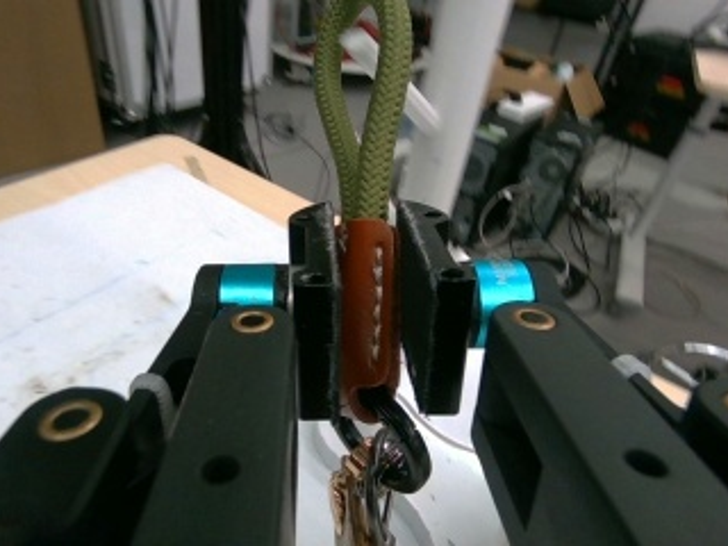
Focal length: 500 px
Q: Quick one: the surface at (695, 164) or the keychain at pixel (367, 308), which is farther out from the camera?
a. the keychain at pixel (367, 308)
b. the surface at (695, 164)
A: b
Q: Let me know whether the surface at (553, 237) is farther from the camera than 4 m.
a. No
b. Yes
A: a
Q: What distance separates the surface at (412, 228) from the camera?
a. 0.10 m
b. 0.05 m
c. 0.21 m
d. 0.02 m
A: a
Q: I'm checking: the surface at (26, 151) further than 0.98 m from the camera?
a. No
b. Yes
A: b
Q: Distance from camera to the surface at (597, 208): does it exceed 1 m?
a. Yes
b. No
A: a
Q: Quick one: depth of the surface at (558, 78)?
a. 8.36 m
b. 4.33 m
c. 2.25 m
A: c
Q: How much distance separates the camera from the surface at (201, 328)?
a. 0.08 m
b. 0.02 m
c. 0.17 m
d. 0.04 m
A: a
